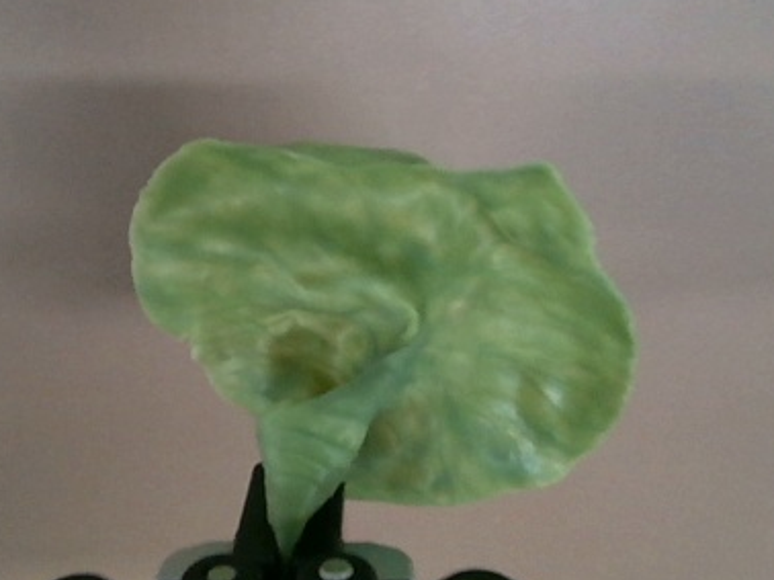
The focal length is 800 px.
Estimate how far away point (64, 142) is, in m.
0.294
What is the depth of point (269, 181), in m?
0.147
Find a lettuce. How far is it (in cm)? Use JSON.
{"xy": [379, 326], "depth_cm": 14.4}
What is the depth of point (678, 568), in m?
0.379
